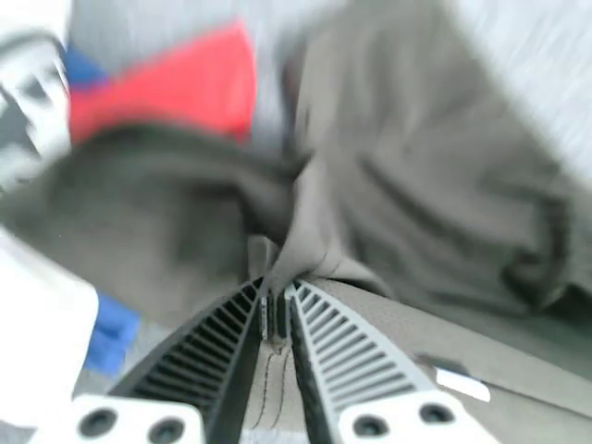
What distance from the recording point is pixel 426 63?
8.78 inches

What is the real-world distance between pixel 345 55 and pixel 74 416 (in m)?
0.20

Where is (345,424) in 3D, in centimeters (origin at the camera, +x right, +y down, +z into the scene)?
(1.0, 3.5, 7.2)

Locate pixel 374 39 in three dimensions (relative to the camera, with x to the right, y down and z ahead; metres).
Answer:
(0.044, -0.092, 0.218)

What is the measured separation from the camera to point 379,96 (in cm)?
21.9

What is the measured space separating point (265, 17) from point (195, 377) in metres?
0.20

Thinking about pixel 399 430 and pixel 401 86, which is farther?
pixel 401 86

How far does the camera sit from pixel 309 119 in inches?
8.47

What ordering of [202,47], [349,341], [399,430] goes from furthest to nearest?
1. [202,47]
2. [349,341]
3. [399,430]

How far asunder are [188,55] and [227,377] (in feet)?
0.58

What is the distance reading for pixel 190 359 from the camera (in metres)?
0.09

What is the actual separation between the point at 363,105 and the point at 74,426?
19.1 centimetres

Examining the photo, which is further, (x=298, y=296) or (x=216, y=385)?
(x=298, y=296)

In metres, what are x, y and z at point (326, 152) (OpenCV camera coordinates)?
(0.020, -0.033, 0.215)

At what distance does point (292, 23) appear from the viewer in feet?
0.75

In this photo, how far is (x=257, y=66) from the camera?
22.7 centimetres

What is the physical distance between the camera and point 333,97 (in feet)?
0.71

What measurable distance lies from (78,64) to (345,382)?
21.0cm

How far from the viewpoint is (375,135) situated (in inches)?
8.61

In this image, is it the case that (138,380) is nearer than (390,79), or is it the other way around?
(138,380)

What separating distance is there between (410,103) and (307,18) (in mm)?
72

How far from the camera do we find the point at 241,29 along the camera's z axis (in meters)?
0.23

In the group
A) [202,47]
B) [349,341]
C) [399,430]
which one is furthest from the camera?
[202,47]
